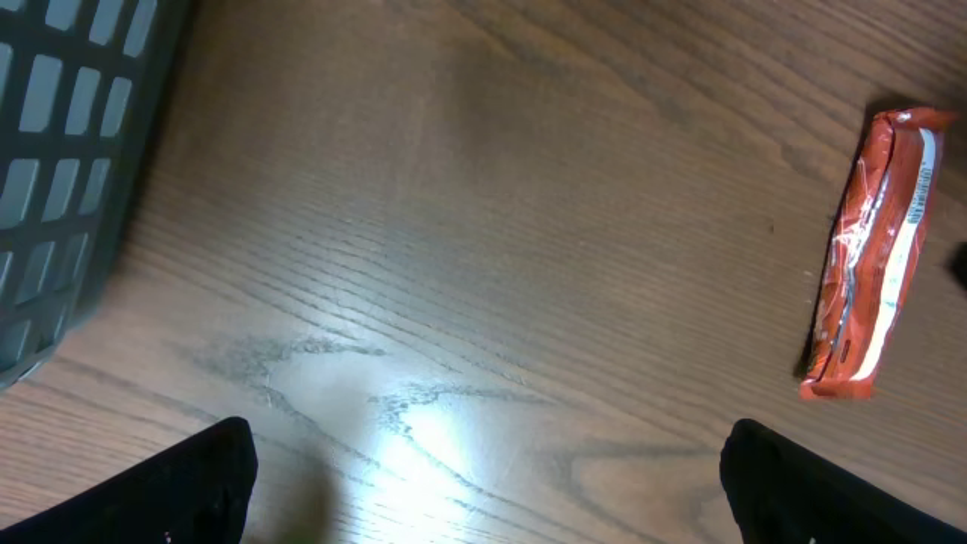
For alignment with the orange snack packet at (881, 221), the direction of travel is right.
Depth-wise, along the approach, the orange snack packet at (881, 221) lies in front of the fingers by 19.8 cm.
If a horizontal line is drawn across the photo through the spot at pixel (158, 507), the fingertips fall above it.
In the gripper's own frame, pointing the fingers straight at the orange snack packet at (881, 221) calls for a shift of 23.1 cm to the right and 2.5 cm down.
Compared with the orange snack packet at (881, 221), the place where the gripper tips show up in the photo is lower.
